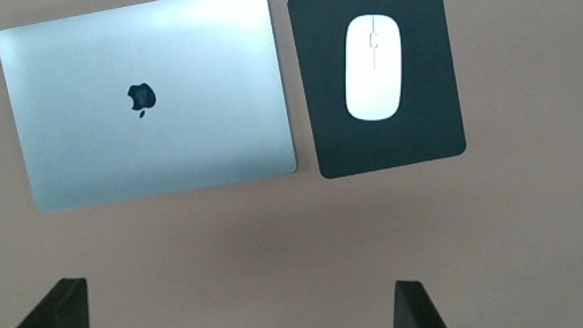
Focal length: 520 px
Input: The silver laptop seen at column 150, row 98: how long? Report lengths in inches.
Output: ~11.8 in.
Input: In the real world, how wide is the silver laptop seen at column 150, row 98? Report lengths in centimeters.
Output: ~20.8 cm.
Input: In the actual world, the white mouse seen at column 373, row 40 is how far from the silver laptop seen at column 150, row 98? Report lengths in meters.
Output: ~0.249 m.
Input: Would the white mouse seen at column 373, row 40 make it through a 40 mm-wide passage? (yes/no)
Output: No.
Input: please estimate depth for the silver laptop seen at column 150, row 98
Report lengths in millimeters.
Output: ~567 mm.
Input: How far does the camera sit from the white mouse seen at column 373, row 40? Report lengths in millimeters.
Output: ~557 mm.
